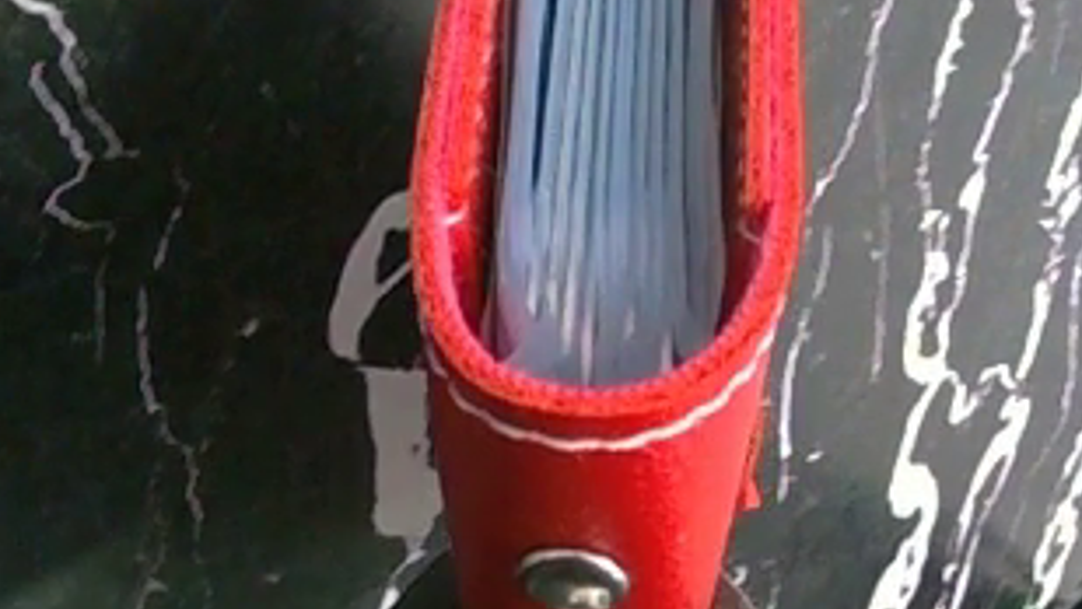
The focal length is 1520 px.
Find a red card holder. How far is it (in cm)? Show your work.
Location: (593, 474)
Edge pixels: (429, 378), (759, 420)
Span in pixels = sqrt((759 - 429)^2 + (420 - 378)^2) = 333 px
Physical span ≈ 1.9 cm
Depth = focal length * physical span / span in pixels = 1520 * 1.9 / 333 = 8.7 cm
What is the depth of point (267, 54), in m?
0.14
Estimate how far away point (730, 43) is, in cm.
10.1
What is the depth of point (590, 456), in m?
0.08
